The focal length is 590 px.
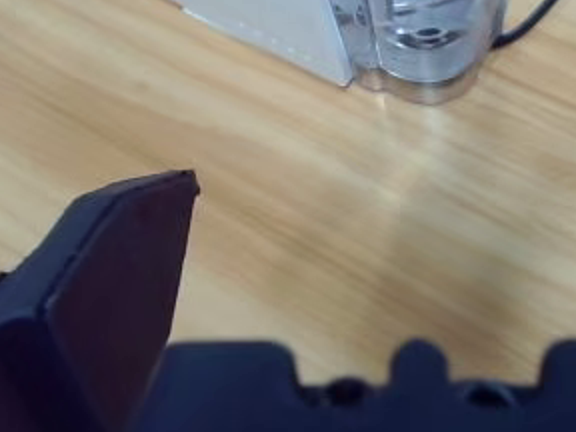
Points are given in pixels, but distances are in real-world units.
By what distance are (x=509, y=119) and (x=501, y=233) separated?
6.9 centimetres

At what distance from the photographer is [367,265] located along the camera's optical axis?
0.317 m

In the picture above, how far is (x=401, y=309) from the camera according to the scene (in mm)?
305

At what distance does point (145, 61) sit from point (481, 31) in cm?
21.1

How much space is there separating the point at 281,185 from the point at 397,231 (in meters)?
0.072

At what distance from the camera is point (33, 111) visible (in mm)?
402

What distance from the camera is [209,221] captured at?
348 mm

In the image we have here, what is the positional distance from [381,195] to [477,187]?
0.054m

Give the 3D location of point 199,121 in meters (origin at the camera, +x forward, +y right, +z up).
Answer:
(0.371, -0.051, 0.057)

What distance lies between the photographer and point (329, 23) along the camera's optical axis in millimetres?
300

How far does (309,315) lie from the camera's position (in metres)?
0.316

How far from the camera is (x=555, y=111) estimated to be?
315 mm

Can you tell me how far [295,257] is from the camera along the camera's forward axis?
329mm

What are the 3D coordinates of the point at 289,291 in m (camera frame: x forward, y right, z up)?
(0.323, 0.001, -0.040)

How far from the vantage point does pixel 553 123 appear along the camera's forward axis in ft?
1.028

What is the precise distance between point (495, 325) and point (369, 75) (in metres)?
0.156

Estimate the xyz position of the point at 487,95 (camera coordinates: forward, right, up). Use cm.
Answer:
(33.0, 11.4, 7.1)

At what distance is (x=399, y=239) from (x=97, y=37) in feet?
0.780
